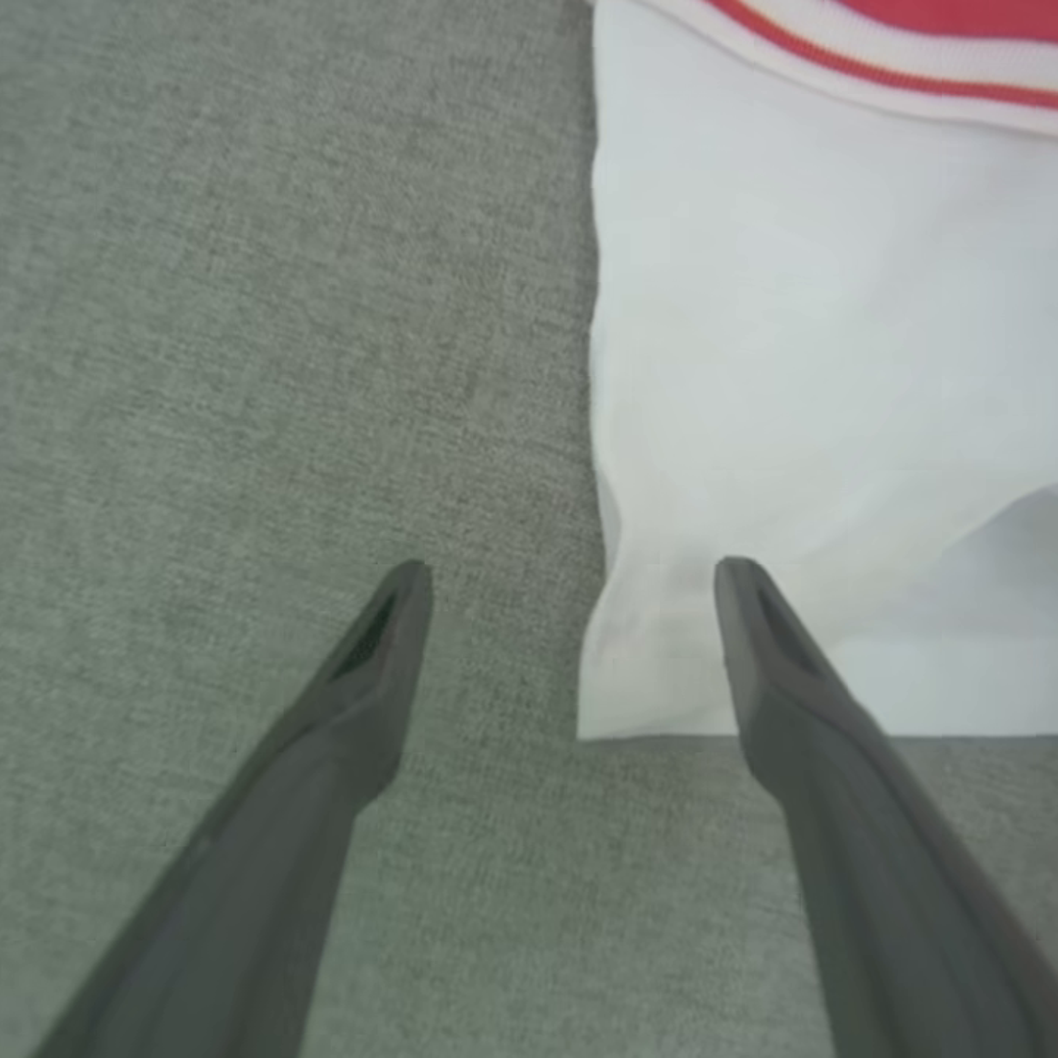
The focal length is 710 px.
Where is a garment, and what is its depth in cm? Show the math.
Position in the image: (994, 384)
Opposite edges: (994, 128), (994, 733)
Apparent size = 733 - 128 = 605 px
Physical size ≈ 10.8 cm
Distance = focal length * physical size / apparent size = 710 * 10.8 / 605 = 12.7 cm
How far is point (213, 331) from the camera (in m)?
0.111
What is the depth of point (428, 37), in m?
0.120
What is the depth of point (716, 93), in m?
0.124
